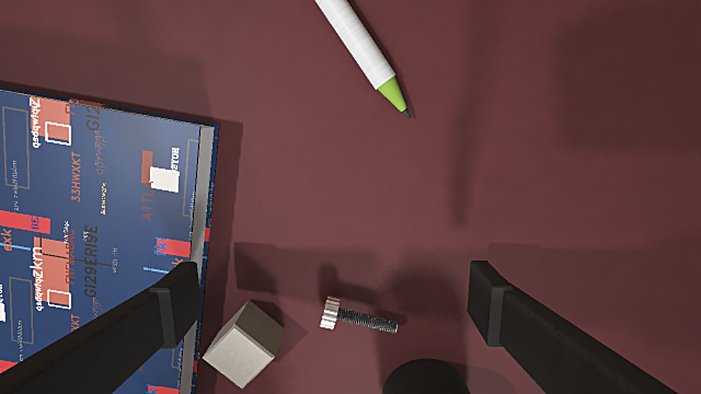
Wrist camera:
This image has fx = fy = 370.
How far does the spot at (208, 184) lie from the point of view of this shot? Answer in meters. 0.163 m
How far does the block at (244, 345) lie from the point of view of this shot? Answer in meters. 0.157 m
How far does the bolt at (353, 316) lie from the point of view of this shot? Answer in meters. 0.167 m
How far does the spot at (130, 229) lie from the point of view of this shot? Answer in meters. 0.148 m
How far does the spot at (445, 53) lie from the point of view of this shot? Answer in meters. 0.150 m
